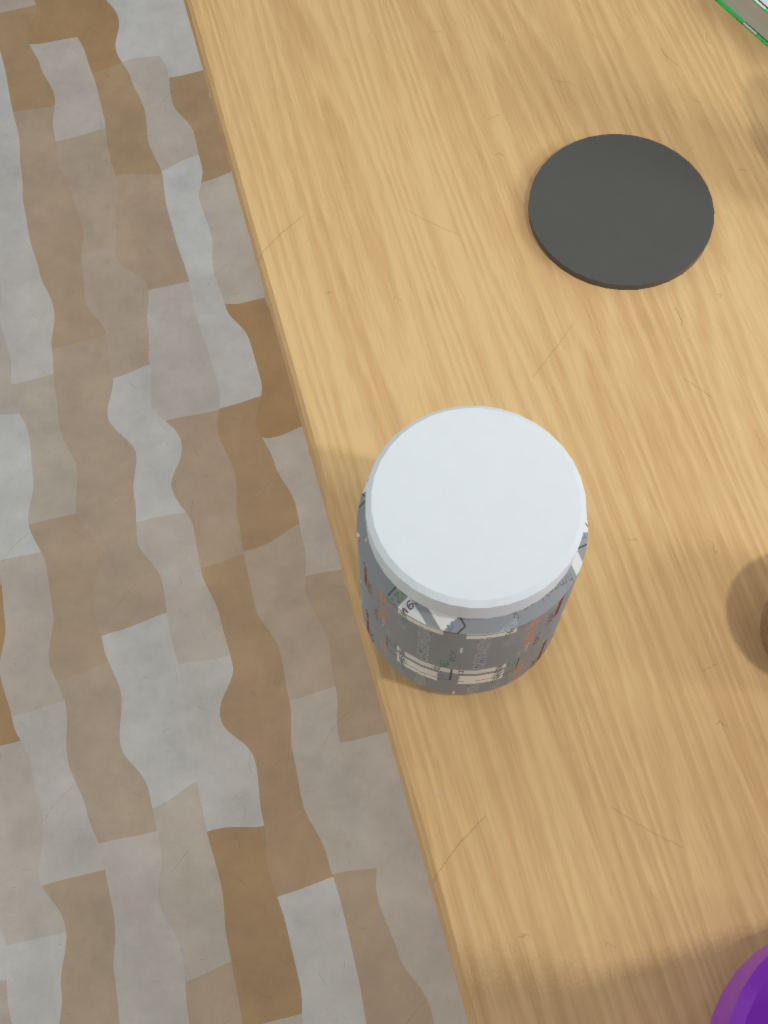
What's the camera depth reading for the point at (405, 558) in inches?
15.7 inches
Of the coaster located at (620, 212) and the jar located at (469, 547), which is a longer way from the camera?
the coaster
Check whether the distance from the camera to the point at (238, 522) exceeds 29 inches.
yes
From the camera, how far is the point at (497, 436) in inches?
16.4 inches
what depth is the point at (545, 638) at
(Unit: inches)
17.9 inches
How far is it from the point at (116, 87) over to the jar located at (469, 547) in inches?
48.7 inches
